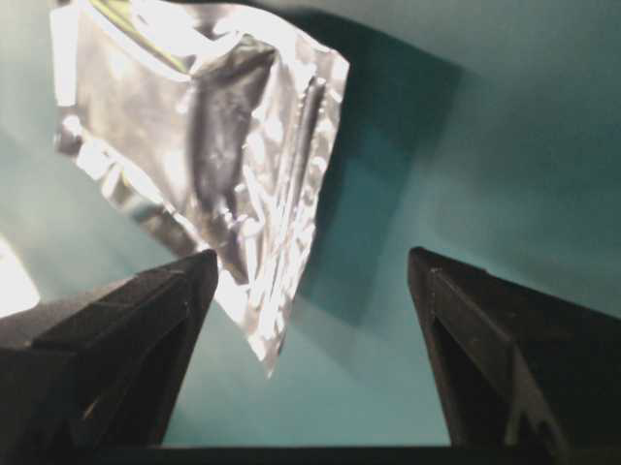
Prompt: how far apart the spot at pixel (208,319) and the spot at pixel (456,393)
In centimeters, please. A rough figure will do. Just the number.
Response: 19

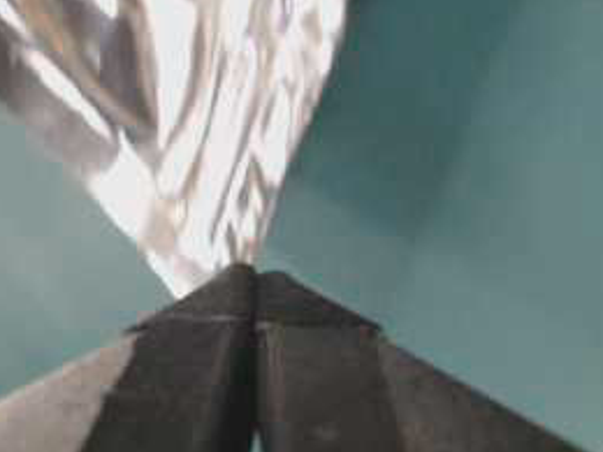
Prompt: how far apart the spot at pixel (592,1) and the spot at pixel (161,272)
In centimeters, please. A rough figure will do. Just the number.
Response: 9

